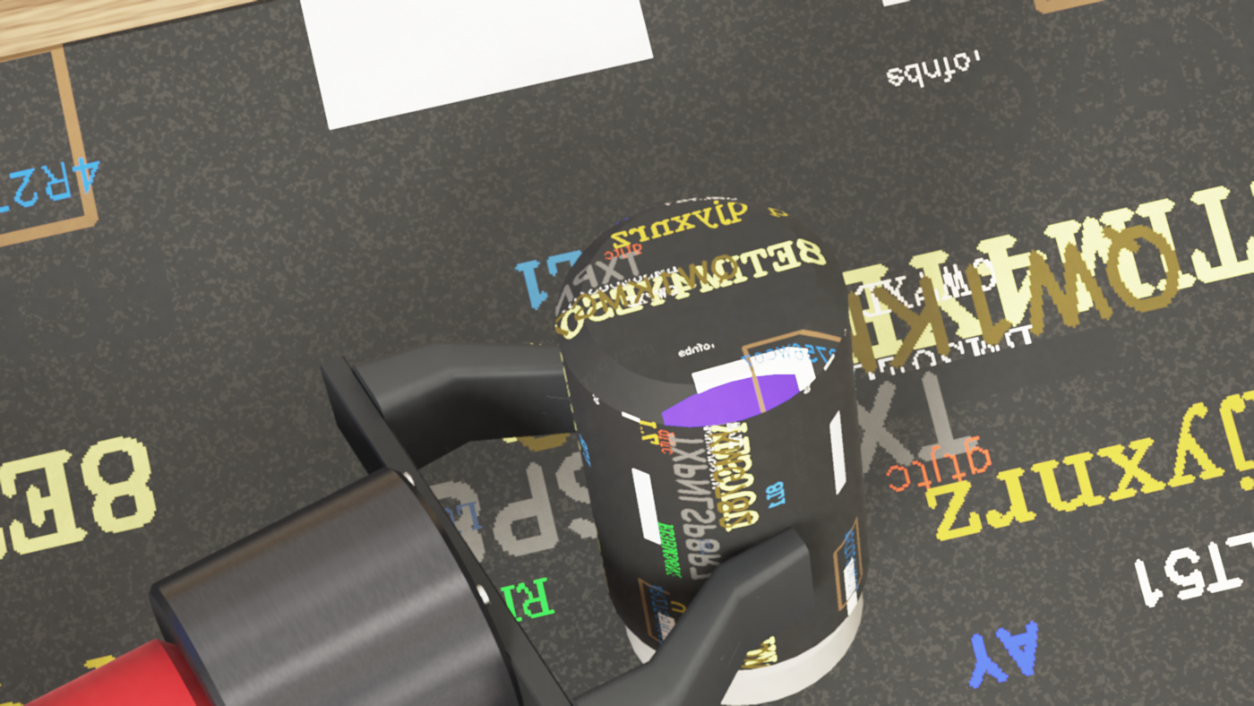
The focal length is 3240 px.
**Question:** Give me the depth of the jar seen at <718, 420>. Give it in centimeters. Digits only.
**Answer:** 64.6

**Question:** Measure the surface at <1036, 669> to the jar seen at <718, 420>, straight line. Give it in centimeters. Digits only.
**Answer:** 19.0

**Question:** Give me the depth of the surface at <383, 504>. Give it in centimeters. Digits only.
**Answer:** 66.9

